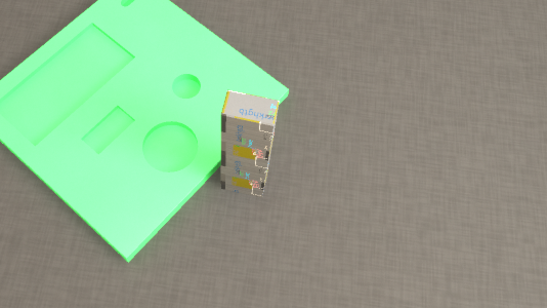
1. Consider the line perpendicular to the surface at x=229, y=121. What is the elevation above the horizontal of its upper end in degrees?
1°
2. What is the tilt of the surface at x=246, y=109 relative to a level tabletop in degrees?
0°
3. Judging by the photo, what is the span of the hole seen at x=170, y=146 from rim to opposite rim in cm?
4.4 cm
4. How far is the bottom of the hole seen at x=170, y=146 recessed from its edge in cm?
0.7 cm
